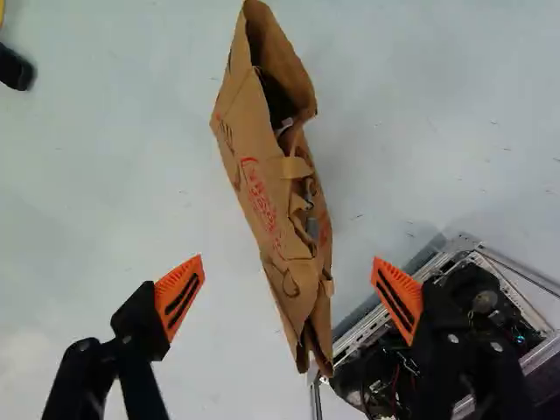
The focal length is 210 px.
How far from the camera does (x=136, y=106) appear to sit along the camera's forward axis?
46.4 cm

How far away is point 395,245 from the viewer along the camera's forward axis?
0.561m

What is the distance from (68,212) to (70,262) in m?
0.153

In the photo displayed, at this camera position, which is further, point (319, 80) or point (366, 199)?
point (366, 199)

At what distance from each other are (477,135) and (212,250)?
70.8cm

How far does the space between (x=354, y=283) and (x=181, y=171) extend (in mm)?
547

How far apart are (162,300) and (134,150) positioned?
51.3 cm

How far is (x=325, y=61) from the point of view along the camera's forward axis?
43.8 centimetres

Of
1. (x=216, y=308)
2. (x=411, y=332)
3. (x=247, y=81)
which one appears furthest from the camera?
(x=216, y=308)

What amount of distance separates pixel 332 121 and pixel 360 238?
0.986ft

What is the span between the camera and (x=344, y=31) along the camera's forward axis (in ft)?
1.385

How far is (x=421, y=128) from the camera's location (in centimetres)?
47.4

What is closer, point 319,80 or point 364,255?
point 319,80

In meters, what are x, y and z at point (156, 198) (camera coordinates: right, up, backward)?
(-0.332, 0.051, -0.526)

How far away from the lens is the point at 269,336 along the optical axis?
649mm

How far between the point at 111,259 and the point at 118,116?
0.378m

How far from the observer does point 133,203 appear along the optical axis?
53.0 centimetres

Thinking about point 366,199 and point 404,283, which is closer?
point 404,283

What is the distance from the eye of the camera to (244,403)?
73.8 centimetres

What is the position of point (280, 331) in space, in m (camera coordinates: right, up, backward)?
(-0.023, -0.349, -0.645)

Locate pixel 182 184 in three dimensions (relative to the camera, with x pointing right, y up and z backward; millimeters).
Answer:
(-260, 84, -515)

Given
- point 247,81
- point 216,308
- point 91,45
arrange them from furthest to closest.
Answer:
1. point 216,308
2. point 91,45
3. point 247,81

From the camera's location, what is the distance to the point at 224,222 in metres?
0.542
